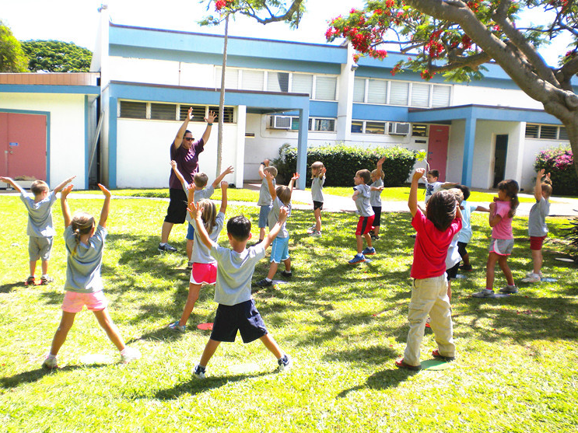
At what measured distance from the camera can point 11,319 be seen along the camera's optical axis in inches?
193

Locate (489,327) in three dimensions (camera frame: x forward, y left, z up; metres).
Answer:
(5.24, -2.15, -1.19)

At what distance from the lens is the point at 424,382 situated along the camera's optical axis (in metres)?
3.89

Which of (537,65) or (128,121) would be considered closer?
(537,65)

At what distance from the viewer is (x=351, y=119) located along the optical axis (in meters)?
25.0

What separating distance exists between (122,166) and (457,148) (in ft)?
57.0

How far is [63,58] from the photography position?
44797 mm

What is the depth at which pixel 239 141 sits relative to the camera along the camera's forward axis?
17861 mm

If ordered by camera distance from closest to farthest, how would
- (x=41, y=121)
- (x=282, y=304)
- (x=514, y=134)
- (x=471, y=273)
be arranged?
1. (x=282, y=304)
2. (x=471, y=273)
3. (x=41, y=121)
4. (x=514, y=134)

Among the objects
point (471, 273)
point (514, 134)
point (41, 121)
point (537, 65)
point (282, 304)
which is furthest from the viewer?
point (514, 134)

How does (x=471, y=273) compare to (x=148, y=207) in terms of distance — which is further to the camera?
(x=148, y=207)

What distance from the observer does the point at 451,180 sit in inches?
1048

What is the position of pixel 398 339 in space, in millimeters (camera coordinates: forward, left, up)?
(4835, -1082, -1212)

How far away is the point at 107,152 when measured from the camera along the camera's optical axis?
17.6 m

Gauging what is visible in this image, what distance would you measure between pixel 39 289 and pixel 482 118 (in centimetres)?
2107

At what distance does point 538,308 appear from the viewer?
235 inches

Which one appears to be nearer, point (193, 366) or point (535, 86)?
point (193, 366)

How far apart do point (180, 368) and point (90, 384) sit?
2.24 ft

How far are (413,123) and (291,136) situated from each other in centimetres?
703

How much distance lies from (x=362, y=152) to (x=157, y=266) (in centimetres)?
1582

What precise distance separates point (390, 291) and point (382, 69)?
69.3 ft

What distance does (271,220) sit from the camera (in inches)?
266

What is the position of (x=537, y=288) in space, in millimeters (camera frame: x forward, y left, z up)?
(6888, -3488, -1017)
